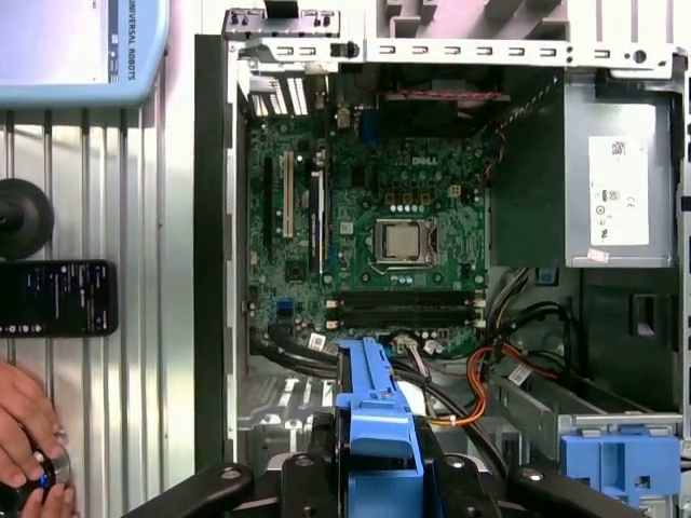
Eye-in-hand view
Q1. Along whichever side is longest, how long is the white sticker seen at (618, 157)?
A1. Approximately 78 millimeters.

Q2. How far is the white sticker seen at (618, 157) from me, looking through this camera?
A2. Approximately 303 millimeters.

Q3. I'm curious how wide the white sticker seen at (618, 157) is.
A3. Approximately 41 millimeters.

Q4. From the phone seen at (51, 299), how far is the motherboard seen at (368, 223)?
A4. Approximately 335 millimeters.

